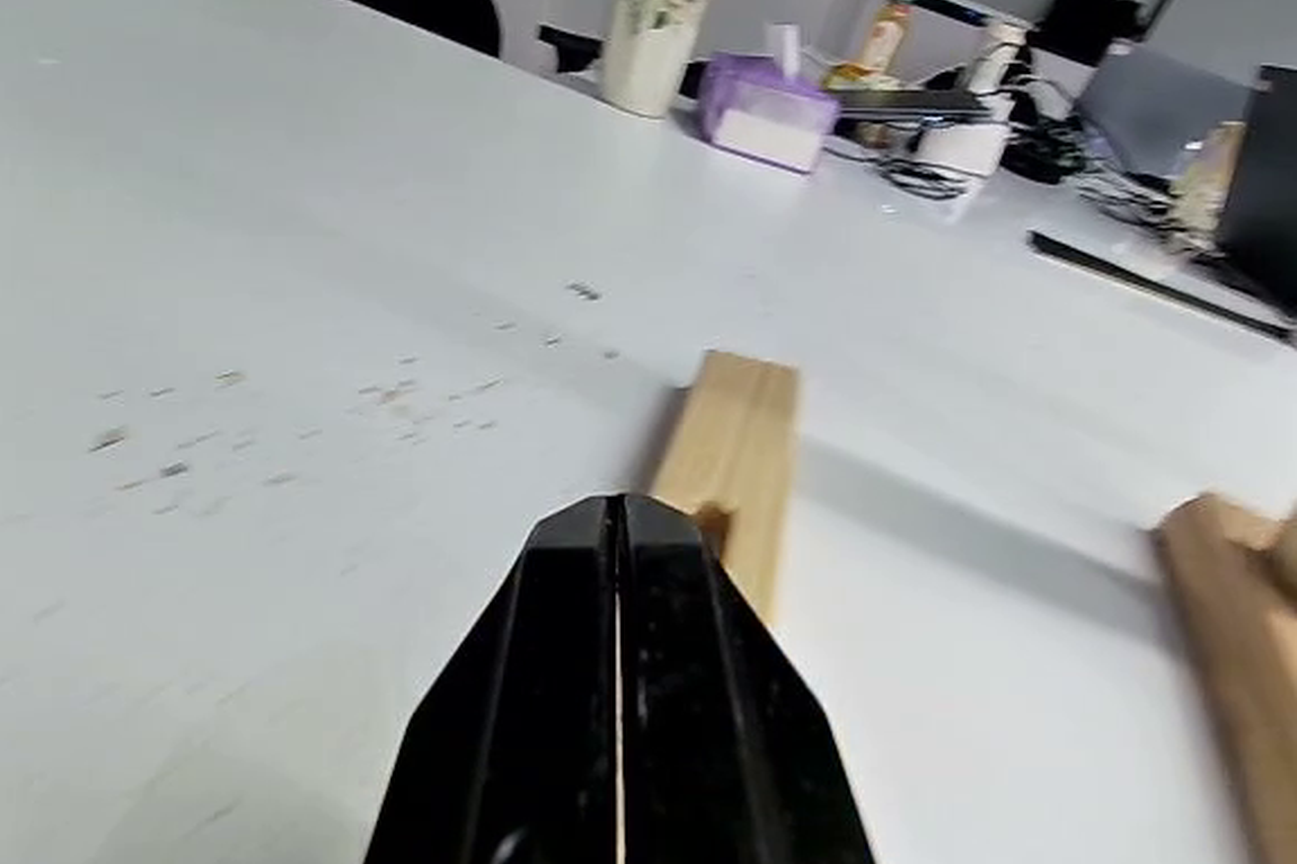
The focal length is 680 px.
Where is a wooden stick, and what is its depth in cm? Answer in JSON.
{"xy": [727, 468], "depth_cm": 18.2}
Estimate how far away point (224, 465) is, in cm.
16.0
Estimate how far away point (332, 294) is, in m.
0.228
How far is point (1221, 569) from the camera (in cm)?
20.8
